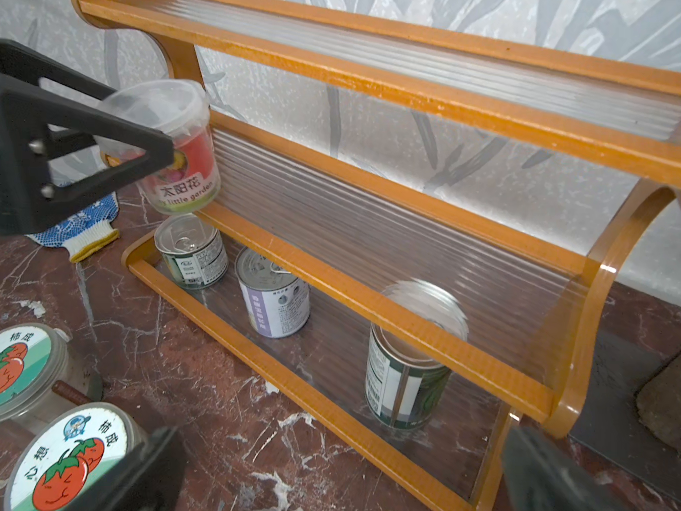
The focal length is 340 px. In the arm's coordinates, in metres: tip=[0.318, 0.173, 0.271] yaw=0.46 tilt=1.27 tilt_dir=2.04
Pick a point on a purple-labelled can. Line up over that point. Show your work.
Purple-labelled can: pixel (274, 291)
Where the gripper would land: below the picture
Gap right in the picture ≈ -0.074 m
Gap up in the picture ≈ 0.182 m
Picture right, in the arm's axes = (cos(yaw), sin(yaw)) = (cos(0.46), sin(0.46)) = (0.896, 0.444)
Picture up, in the arm's axes = (-sin(yaw), cos(yaw)) = (-0.444, 0.896)
Move = gap right × picture right + gap up × picture up = -0.074 × (0.896, 0.444) + 0.182 × (-0.444, 0.896) = (-0.147, 0.130) m
Target = tip + move = (0.318, 0.173) + (-0.147, 0.130) = (0.171, 0.303) m
Distance to move = √((-0.147)² + 0.130²) = 0.196 m
Lined up already (within 0.02 m)? 0.196 ≥ 0.02, so no
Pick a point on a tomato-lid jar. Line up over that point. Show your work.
Tomato-lid jar: pixel (82, 444)
Where the gripper would land: below the picture
Gap right in the picture ≈ -0.201 m
Gap up in the picture ≈ 0.053 m
Picture right, in the arm's axes = (cos(yaw), sin(yaw)) = (cos(0.46), sin(0.46)) = (0.896, 0.444)
Picture up, in the arm's axes = (-sin(yaw), cos(yaw)) = (-0.444, 0.896)
Move = gap right × picture right + gap up × picture up = -0.201 × (0.896, 0.444) + 0.053 × (-0.444, 0.896) = (-0.204, -0.042) m
Target = tip + move = (0.318, 0.173) + (-0.204, -0.042) = (0.114, 0.131) m
Distance to move = √((-0.204)² + (-0.042)²) = 0.208 m
Lined up already (within 0.02 m)? 0.208 ≥ 0.02, so no
